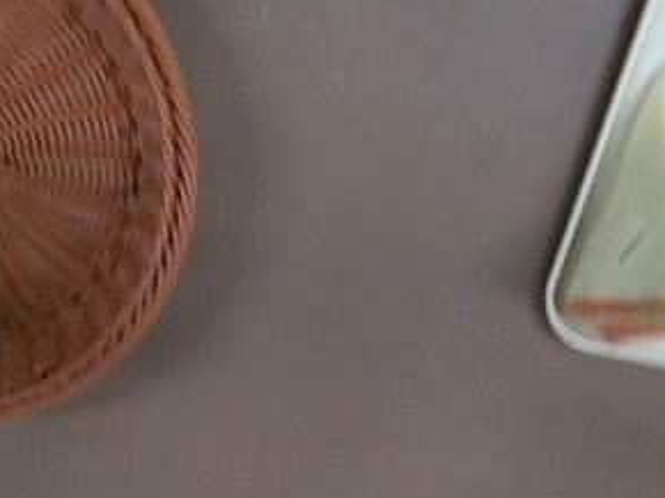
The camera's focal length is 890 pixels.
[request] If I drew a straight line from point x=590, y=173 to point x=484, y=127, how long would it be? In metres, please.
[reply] 0.06 meters
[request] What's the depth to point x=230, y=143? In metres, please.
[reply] 0.50 meters
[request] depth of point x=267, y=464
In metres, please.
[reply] 0.55 meters
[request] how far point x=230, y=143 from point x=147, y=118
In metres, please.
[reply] 0.06 meters
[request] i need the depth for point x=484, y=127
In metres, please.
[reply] 0.51 meters
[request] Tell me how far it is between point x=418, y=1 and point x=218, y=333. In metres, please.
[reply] 0.21 meters
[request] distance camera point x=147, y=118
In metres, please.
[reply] 0.46 meters
